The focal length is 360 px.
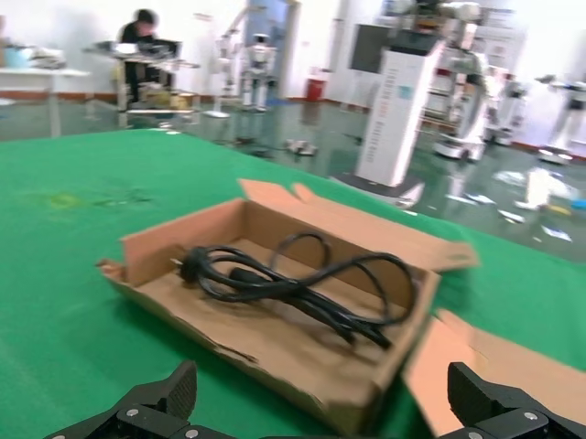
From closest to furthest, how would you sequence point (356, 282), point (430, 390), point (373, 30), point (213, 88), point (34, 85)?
1. point (430, 390)
2. point (356, 282)
3. point (34, 85)
4. point (213, 88)
5. point (373, 30)

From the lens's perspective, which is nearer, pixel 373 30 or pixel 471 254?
pixel 471 254

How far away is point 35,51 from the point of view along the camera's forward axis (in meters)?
2.51

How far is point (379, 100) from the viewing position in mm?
2330

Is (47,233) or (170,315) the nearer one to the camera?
(170,315)

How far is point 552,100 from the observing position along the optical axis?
5723 millimetres

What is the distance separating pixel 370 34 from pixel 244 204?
7.13 m

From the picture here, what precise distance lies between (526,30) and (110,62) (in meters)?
6.12

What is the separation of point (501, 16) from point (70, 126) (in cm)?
644.2

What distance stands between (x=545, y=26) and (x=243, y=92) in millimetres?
4789

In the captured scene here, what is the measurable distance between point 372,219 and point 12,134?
3569 mm

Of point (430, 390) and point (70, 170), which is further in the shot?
point (70, 170)

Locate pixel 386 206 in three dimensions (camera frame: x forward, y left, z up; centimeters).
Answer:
(65.8, -16.8, 2.8)

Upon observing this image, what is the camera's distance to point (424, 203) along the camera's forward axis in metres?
3.15

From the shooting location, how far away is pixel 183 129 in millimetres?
4264

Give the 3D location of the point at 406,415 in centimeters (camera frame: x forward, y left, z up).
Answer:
(26.3, -8.2, -14.4)

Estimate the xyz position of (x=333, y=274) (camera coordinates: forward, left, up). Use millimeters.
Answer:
(329, -35, -49)

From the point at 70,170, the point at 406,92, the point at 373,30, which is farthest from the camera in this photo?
the point at 373,30

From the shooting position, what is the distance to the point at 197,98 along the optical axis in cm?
466.8

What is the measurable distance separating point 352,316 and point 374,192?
2.10m

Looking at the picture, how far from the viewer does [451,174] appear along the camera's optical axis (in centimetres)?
420.0

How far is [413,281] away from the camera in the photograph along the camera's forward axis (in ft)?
1.12

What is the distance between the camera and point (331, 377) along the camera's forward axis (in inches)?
11.12
